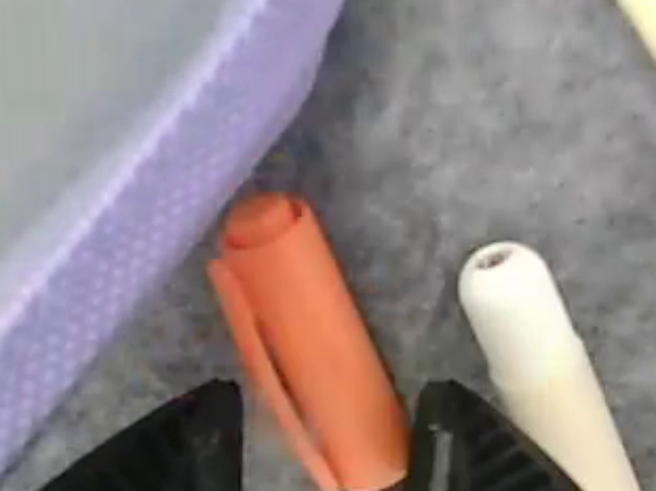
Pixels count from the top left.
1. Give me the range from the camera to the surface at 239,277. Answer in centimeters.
About 11.8 cm
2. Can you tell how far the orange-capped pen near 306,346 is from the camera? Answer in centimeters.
About 12.0 cm
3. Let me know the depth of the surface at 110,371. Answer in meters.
About 0.129 m
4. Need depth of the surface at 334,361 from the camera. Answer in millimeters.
About 121 mm
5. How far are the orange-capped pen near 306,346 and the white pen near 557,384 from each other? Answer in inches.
About 1.3 in
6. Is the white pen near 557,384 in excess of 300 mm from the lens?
No
